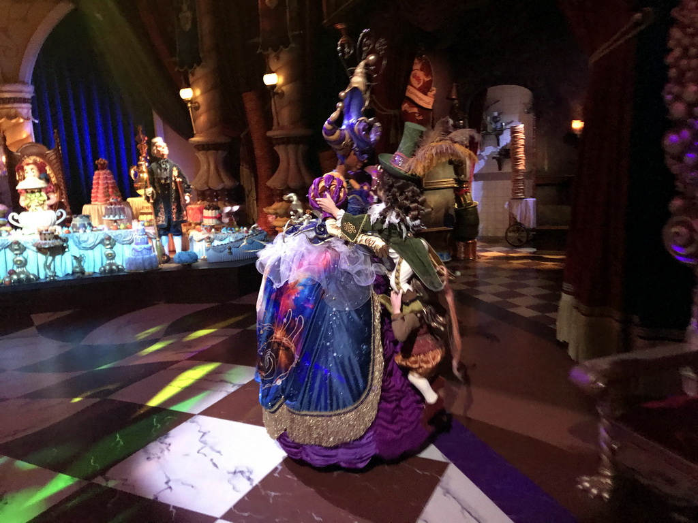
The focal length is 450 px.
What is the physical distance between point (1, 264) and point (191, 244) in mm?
2095

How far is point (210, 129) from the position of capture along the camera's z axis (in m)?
6.89

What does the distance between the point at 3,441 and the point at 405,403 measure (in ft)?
6.83

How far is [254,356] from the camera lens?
3.32m

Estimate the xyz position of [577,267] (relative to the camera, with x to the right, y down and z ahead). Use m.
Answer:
(1.52, 0.04, 2.97)

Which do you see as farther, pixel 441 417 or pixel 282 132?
pixel 282 132

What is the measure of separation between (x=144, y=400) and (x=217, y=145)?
5051mm

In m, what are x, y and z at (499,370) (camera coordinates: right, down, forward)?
(0.98, 0.71, 2.91)

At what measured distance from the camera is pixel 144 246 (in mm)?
5297

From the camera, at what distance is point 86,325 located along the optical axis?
428cm

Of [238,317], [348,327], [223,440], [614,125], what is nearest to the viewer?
[348,327]

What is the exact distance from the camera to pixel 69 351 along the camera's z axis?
3641mm

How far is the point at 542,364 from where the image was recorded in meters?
2.98

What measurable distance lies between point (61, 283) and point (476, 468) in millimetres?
4693

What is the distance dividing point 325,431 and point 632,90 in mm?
2430

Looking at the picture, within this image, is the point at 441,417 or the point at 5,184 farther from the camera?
the point at 5,184

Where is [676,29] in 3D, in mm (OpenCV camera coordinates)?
(1390, -985, 1900)

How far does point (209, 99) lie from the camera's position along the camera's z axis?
679 cm

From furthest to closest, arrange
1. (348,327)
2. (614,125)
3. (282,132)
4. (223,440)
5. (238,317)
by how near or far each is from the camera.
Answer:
(282,132)
(238,317)
(614,125)
(223,440)
(348,327)

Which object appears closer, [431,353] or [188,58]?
[431,353]

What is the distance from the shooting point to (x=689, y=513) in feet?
4.48

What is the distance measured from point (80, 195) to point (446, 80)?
741 cm

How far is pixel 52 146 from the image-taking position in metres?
8.65
